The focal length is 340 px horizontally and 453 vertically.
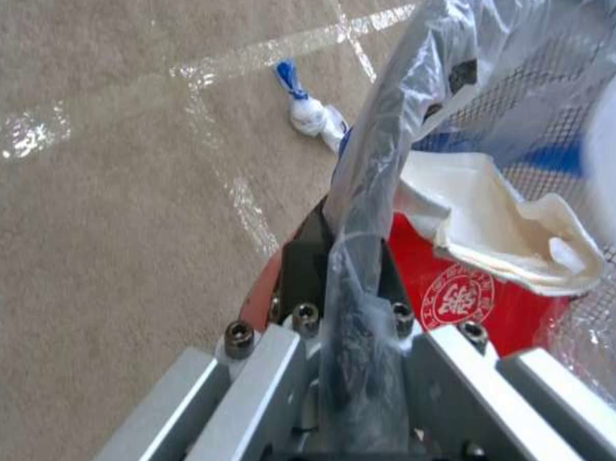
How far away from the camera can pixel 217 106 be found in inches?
22.28

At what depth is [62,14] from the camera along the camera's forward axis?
451mm

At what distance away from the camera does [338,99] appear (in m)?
0.788

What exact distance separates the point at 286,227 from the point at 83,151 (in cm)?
30.7

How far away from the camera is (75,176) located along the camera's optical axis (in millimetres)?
401

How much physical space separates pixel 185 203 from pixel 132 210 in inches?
2.81

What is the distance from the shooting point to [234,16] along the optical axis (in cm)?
65.9

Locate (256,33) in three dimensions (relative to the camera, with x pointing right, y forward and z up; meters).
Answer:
(-0.107, 0.683, 0.304)

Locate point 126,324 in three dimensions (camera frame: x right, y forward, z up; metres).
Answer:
(-0.215, 0.387, -0.083)

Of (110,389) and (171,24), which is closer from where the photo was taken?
(110,389)

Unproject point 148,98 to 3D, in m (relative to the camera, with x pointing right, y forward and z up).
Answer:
(-0.239, 0.491, 0.149)

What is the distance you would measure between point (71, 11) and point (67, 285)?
300 millimetres

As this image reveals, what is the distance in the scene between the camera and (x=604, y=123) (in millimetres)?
160

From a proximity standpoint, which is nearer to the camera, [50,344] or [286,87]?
[50,344]

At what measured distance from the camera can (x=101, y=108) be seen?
0.444 metres

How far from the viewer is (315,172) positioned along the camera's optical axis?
664mm

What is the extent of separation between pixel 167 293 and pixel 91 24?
1.036ft

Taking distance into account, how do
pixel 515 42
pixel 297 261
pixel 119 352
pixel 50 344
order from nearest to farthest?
pixel 297 261
pixel 515 42
pixel 50 344
pixel 119 352

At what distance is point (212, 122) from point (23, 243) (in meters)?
0.288

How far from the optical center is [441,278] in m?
0.168

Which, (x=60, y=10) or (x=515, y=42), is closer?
(x=515, y=42)

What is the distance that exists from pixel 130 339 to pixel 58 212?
0.139 m

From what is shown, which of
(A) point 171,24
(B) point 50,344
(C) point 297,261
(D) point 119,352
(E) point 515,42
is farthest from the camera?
(A) point 171,24
